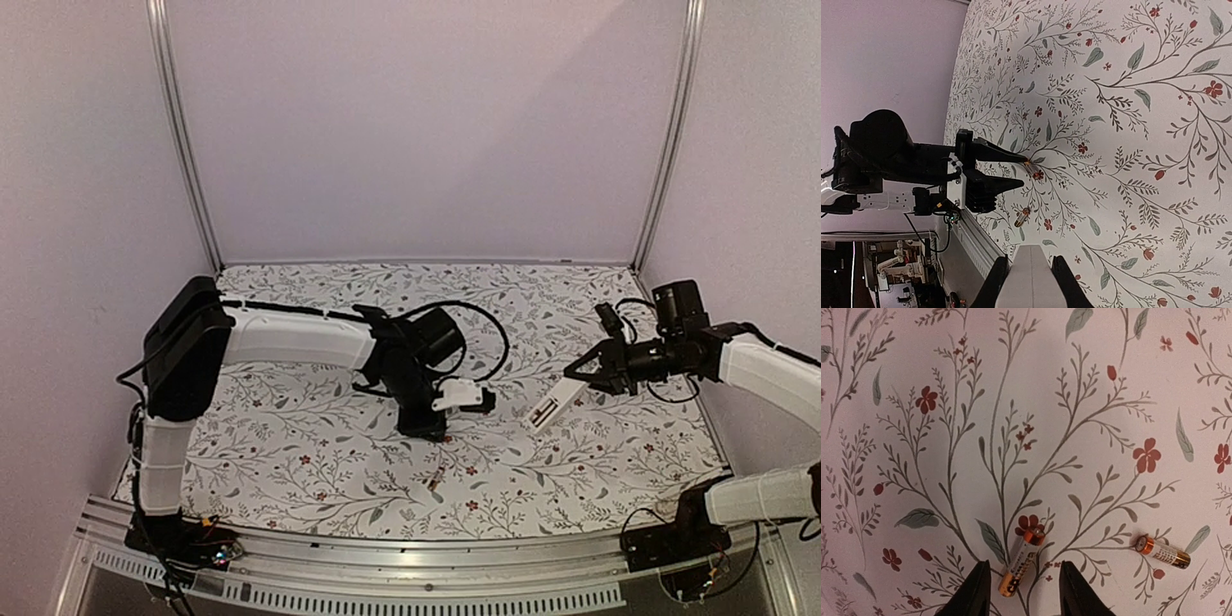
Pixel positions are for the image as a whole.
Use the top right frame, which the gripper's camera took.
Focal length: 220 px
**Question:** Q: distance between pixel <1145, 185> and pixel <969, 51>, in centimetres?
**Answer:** Approx. 63 cm

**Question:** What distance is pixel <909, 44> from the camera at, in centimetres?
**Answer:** Approx. 68 cm

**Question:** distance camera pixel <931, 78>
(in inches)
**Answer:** Approx. 30 in

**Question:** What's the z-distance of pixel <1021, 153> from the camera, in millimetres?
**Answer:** Approx. 366 mm

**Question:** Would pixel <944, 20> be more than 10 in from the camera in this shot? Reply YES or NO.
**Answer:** YES

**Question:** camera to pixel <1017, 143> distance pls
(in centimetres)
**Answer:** Approx. 38 cm

